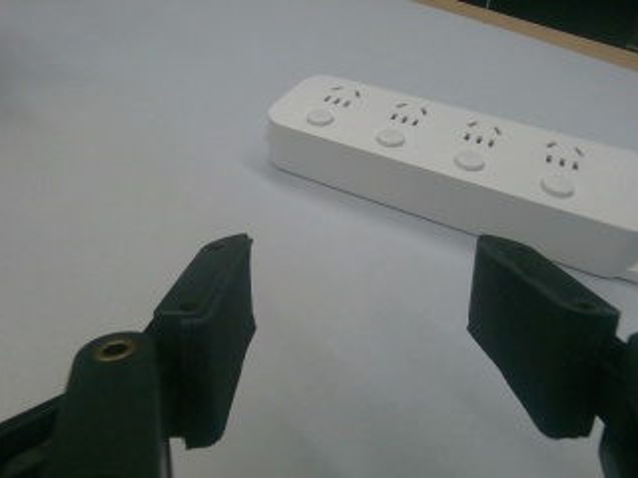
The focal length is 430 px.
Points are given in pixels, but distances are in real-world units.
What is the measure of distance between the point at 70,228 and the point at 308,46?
0.259 metres

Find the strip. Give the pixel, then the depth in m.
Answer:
(465, 168), 0.210 m

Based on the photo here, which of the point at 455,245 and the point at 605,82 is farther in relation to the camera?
the point at 605,82

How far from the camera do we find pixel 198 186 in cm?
24.5

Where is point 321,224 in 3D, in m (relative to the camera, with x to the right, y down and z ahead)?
(0.001, -0.008, 0.226)

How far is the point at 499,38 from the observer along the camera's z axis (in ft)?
1.324

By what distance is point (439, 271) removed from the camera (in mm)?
206

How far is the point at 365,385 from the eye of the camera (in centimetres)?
16.6

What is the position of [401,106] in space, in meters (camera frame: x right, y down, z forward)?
(0.048, -0.077, 0.253)

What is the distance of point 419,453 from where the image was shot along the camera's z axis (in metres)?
0.149

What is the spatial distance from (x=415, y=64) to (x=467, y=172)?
19.1cm

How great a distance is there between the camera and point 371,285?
199mm

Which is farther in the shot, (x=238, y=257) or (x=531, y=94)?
(x=531, y=94)

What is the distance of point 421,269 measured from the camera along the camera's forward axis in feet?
0.678

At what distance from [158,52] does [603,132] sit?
34.9 centimetres

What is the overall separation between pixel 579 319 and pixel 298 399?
0.374 feet

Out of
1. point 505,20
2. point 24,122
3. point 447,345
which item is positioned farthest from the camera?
point 505,20

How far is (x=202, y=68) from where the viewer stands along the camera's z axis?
34.7 cm
